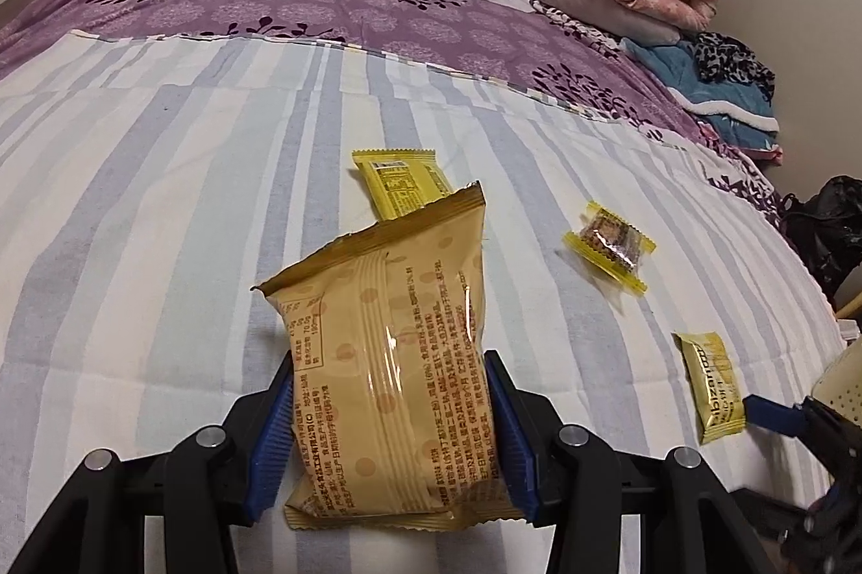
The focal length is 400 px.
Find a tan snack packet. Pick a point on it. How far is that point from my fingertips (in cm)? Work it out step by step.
Where the fingertips would meet: at (388, 364), depth ≈ 13.1 cm
Tan snack packet: at (394, 387), depth ≈ 9.5 cm
Forward = object depth - fingertip depth = 9.5 - 13.1 = -3.6 cm
Right of the fingertips ≈ 0.2 cm
Down from the fingertips ≈ -0.3 cm
Straight-line distance = √(forward² + right² + down²) = √((-3.6)² + 0.2² + (-0.3)²) = 3.6 cm
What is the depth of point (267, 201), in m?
0.210
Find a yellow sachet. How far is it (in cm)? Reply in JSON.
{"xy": [404, 179], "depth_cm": 22.3}
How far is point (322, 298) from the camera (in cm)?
11.3
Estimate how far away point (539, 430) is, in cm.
7.9
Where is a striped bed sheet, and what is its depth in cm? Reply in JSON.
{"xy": [102, 238], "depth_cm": 16.7}
